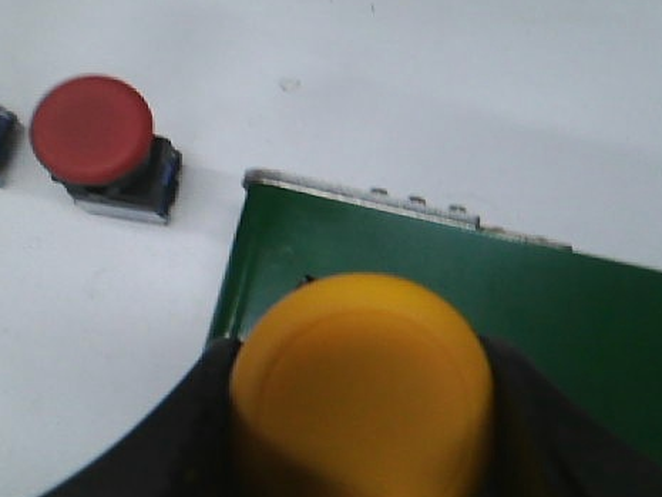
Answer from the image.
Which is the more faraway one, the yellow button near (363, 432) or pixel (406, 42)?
pixel (406, 42)
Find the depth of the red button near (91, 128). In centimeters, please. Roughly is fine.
23 centimeters
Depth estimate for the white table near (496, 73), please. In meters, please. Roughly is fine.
0.32 meters
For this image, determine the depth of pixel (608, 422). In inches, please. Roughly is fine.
9 inches
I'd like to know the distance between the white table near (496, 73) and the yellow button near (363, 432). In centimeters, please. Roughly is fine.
26 centimeters
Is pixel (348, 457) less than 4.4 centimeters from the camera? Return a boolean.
false
